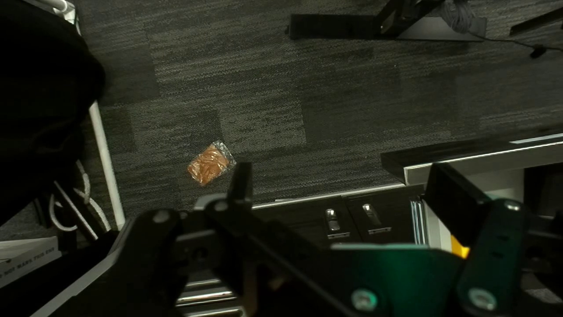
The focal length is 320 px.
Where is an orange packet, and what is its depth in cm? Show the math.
Location: (209, 164)
Edges: (191, 175), (229, 151)
Span in pixels = √((229 - 191)² + (175 - 151)²) = 45 px
Actual span ≈ 18.4 cm
Distance = focal length · actual span / span in pixels = 320 · 18.4 / 45 = 130.8 cm
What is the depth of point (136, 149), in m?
1.261
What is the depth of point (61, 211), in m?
1.426
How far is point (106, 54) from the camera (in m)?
1.212
